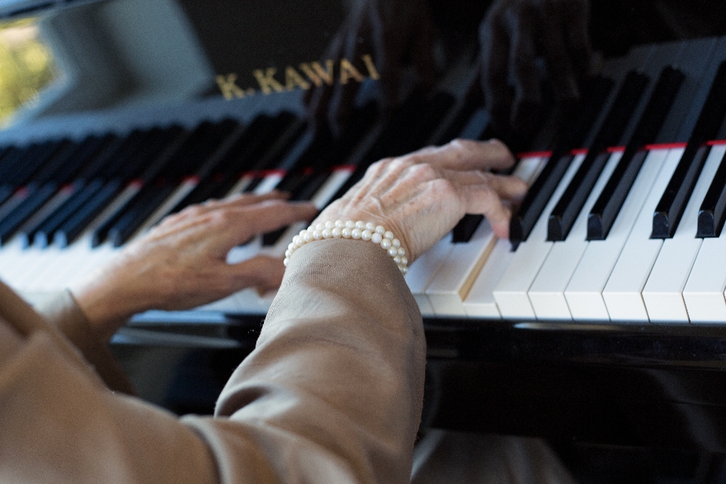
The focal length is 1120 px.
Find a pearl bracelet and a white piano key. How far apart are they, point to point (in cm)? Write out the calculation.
Pearl bracelet: at (352, 234), depth: about 68.0 cm
White piano key: at (637, 254), depth: about 67.1 cm
Gap across the image: about 17.2 cm
Depth gap = 68.0 - 67.1 = 0.9 cm
Straight-line distance = sqrt(gap across the image^2 + depth gap^2) = sqrt(17.2^2 + 0.9^2) = 17.2 cm
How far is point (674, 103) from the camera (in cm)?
74.6
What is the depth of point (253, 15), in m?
0.849
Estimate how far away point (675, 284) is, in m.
0.639
